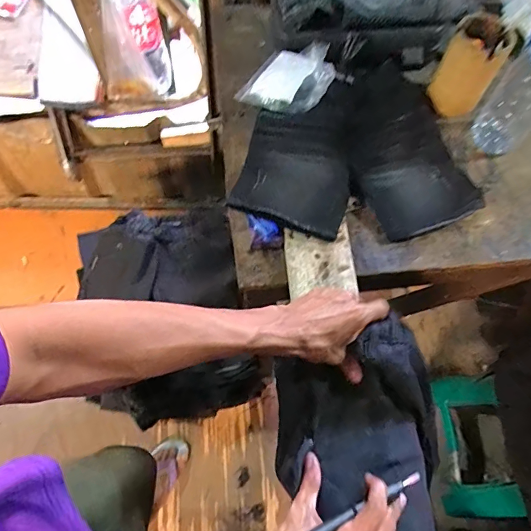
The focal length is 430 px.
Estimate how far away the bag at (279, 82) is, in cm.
73.7
